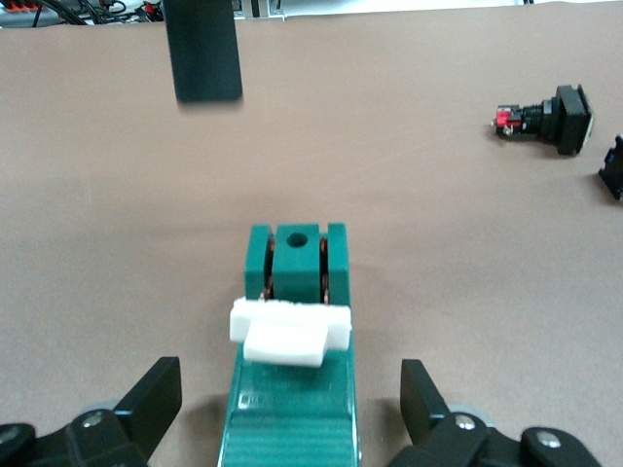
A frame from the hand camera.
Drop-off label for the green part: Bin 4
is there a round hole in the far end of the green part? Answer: Yes, there is.
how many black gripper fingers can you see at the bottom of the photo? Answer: There are two gripper fingers.
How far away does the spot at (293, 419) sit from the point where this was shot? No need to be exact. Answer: 12cm
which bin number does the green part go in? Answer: Bin 4
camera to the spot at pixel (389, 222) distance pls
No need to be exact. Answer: 23cm
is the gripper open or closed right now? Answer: It's open.
